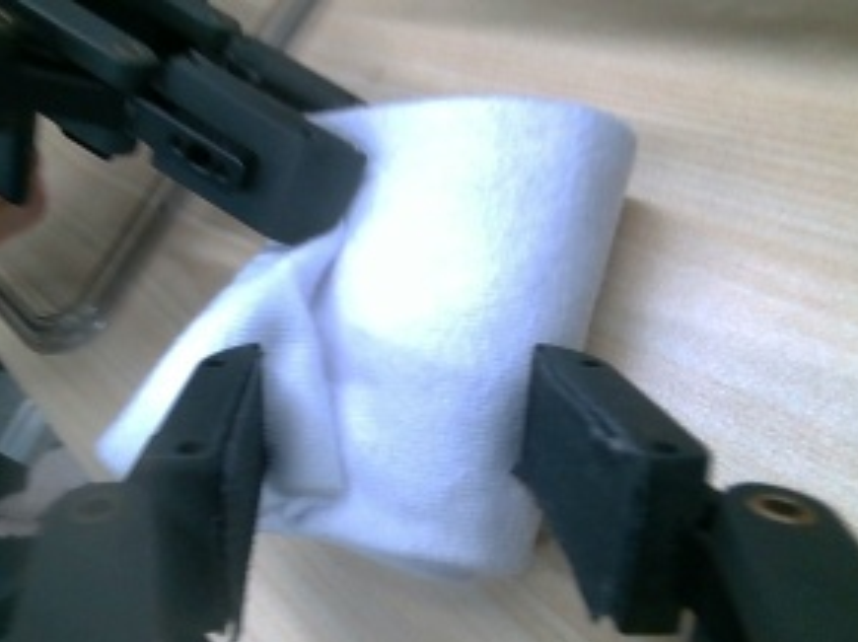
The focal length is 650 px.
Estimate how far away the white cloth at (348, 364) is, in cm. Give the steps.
Actual span: about 8.0 cm
Endpoints: (304, 533), (418, 101)
Apparent span = sqrt((418 - 304)^2 + (533 - 101)^2) = 447 px
Distance = focal length * actual span / apparent span = 650 * 8.0 / 447 = 11.6 cm
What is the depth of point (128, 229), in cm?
22.6
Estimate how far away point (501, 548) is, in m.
0.106
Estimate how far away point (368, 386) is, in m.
0.116
